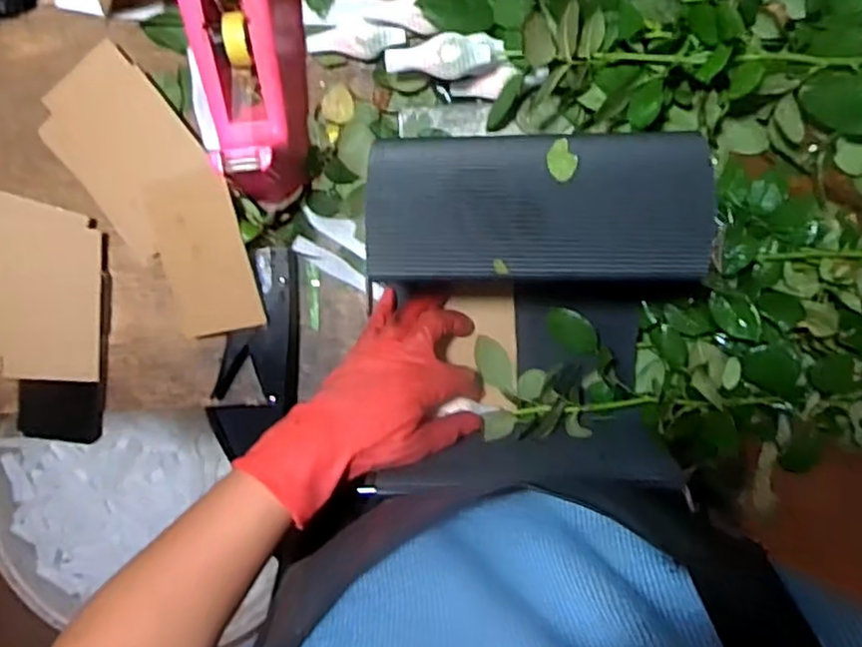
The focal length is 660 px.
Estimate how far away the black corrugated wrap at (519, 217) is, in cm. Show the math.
Edge pixels: (365, 208), (715, 206)
Actual size ≈ 21.7 cm
Size in the image = sqrt((715 - 365)^2 + (208 - 206)^2) = 350 px
Distance from the camera = focal length * actual size / size in the image = 660 * 21.7 / 350 = 40.9 cm
